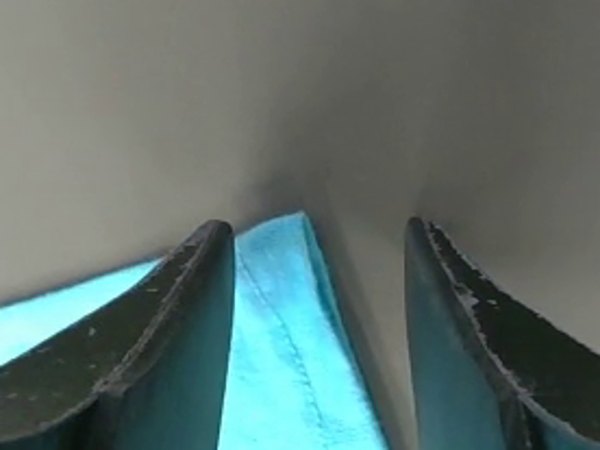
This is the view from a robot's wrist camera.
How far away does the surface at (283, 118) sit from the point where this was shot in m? 0.155 meters
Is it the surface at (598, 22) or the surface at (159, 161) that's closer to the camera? the surface at (598, 22)
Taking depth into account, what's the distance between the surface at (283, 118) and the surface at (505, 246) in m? 0.046 meters
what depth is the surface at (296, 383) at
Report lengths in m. 0.173 meters
